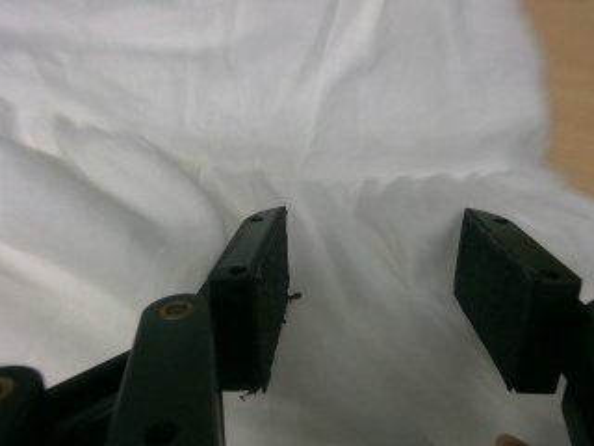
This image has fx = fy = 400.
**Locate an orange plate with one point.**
not found

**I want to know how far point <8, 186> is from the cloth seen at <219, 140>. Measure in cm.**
approx. 7.9 centimeters

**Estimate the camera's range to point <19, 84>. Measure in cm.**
approx. 18.9 centimeters

